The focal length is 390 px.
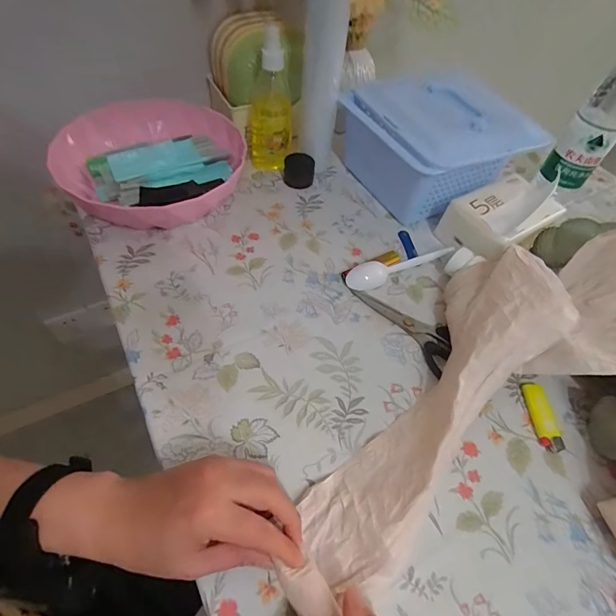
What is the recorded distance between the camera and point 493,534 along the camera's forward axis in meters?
0.320

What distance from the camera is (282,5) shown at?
0.527 meters

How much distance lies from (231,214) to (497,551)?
468 millimetres

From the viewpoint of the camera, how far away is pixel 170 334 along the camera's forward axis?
0.409 metres

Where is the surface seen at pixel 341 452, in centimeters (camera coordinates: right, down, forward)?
(3.1, 13.1, 35.1)

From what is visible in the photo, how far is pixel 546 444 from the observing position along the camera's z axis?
0.365 meters

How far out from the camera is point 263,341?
411 mm

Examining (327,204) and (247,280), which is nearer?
(247,280)

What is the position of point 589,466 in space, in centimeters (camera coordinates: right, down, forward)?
(26.3, 14.8, 36.0)

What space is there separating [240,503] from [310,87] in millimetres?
489

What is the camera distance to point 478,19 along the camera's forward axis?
489mm

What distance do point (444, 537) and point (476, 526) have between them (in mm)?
31

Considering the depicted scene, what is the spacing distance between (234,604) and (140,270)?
345 millimetres

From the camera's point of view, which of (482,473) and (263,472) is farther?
(482,473)

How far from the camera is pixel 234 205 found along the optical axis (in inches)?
21.12

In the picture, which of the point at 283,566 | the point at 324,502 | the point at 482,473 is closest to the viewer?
the point at 283,566

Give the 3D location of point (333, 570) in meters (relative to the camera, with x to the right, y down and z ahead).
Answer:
(0.020, 0.200, 0.293)

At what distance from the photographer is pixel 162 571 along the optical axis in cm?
26.5

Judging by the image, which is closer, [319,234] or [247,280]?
[247,280]

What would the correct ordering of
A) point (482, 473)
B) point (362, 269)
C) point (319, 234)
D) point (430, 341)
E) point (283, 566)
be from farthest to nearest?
point (319, 234), point (362, 269), point (430, 341), point (482, 473), point (283, 566)

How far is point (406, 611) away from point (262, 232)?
16.28 inches

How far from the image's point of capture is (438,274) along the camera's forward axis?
49.4cm

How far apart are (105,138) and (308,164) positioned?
11.95 inches
